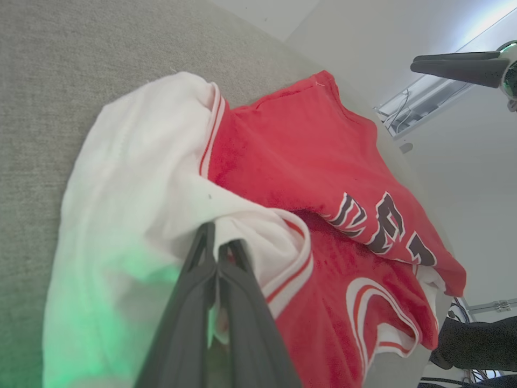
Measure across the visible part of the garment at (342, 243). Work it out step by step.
Physical size ≈ 23.3 cm
Endpoints: (270, 94), (396, 352)
Apparent size = √((396 − 270)² + (352 − 94)²) = 287 px
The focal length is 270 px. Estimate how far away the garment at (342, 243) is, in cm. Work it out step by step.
Distance = focal length × physical size ÷ apparent size = 270 × 23.3 ÷ 287 = 21.9 cm
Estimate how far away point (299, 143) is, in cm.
23.2
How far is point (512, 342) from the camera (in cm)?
64.8
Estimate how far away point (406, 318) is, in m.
0.213
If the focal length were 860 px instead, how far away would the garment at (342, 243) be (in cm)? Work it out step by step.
Distance = focal length × physical size ÷ apparent size = 860 × 23.3 ÷ 287 = 69.8 cm
